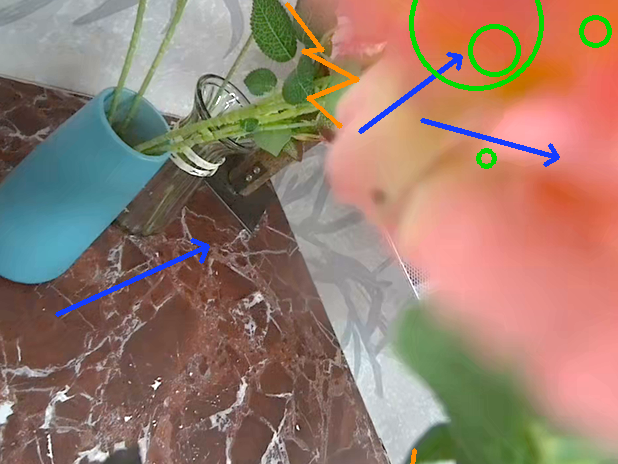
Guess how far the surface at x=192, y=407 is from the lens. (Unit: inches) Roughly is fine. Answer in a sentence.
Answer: It's about 22 in away.
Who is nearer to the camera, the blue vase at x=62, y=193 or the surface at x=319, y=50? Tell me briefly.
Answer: The surface at x=319, y=50, it seems.
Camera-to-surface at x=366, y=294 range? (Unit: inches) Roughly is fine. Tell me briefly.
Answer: Around 37 in.
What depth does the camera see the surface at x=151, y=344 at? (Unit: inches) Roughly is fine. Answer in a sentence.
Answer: I'd say 22 in.
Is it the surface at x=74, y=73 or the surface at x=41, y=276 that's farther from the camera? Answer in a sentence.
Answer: It would be the surface at x=74, y=73.
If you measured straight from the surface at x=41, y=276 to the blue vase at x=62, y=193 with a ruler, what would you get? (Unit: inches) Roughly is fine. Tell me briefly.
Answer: Roughly 5 in in a straight line.
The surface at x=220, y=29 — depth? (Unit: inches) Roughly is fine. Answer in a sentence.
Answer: It's about 28 in away.
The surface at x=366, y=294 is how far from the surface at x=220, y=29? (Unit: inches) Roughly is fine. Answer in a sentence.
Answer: I'd say 21 in.
